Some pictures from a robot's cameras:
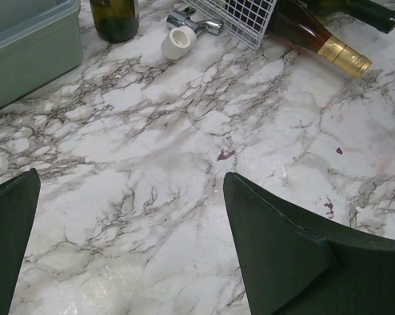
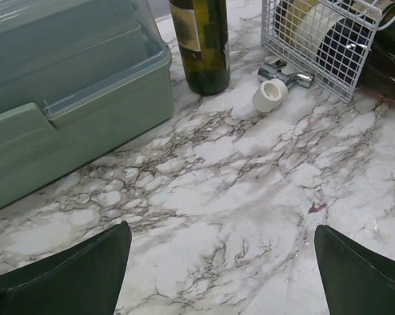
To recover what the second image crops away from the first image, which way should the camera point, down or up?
down
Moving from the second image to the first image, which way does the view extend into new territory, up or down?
down
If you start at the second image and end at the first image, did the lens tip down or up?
down
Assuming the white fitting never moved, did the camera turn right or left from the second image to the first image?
right
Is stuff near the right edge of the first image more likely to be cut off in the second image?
yes
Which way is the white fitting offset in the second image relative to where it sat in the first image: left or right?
right
